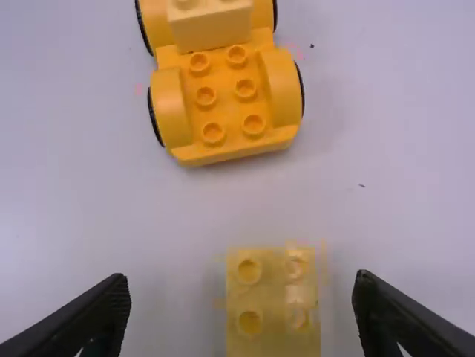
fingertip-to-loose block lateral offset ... 11 millimeters right
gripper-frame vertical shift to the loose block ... 4 millimeters down
